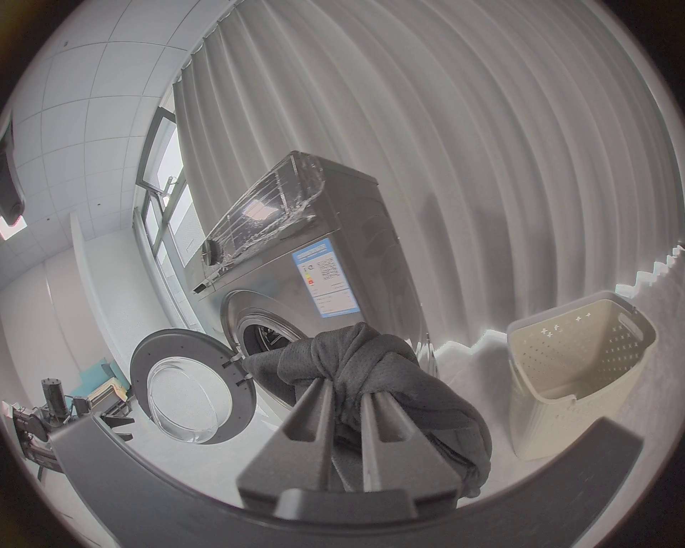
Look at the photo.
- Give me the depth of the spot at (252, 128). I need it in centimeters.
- The spot at (252, 128) sits 74.5 cm from the camera.
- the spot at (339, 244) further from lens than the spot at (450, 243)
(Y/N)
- N
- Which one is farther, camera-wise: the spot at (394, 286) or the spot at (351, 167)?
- Of the spot at (394, 286) and the spot at (351, 167), the one with the larger depth is the spot at (351, 167).
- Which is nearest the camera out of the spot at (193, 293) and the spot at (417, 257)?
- Comparing the spot at (193, 293) with the spot at (417, 257), the nearer to the camera is the spot at (193, 293).
